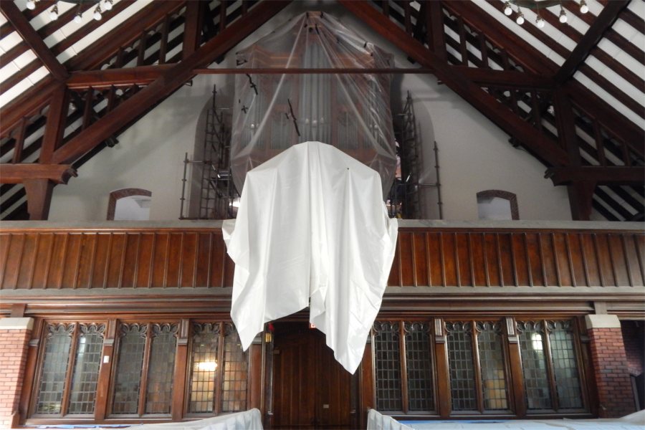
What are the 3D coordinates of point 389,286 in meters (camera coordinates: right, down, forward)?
(0.84, 0.90, 6.74)

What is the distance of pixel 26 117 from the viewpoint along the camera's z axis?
24.6 ft

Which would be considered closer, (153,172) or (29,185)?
(29,185)

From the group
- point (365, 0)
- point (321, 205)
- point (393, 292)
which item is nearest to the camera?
point (321, 205)

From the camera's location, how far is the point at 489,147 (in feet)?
29.1

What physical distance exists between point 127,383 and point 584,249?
6172 millimetres

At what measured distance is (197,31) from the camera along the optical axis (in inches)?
317

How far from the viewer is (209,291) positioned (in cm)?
667

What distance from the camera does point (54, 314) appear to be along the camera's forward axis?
6.96 m

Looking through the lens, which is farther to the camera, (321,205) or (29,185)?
(29,185)

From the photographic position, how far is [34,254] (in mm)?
6910

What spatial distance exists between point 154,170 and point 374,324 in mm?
4407

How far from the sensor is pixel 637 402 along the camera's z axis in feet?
30.2

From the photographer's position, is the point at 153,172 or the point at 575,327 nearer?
the point at 575,327

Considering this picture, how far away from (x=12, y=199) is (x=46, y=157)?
1926 mm

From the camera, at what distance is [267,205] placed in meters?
4.00

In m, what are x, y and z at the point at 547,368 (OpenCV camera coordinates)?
(2.91, 1.98, 6.92)

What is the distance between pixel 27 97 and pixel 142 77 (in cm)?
159

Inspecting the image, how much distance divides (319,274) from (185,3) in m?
6.02

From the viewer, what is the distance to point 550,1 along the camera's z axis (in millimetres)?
4762

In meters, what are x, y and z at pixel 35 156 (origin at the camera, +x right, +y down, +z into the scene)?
(-4.55, -0.93, 8.52)

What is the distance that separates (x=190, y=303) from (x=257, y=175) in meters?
3.23

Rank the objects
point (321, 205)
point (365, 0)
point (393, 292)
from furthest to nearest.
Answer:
point (365, 0) > point (393, 292) > point (321, 205)
